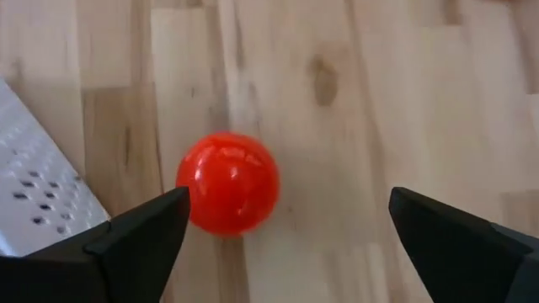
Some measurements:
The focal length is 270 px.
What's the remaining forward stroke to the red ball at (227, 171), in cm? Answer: Estimated 2.6 centimeters.
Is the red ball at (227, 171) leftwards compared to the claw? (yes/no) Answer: yes
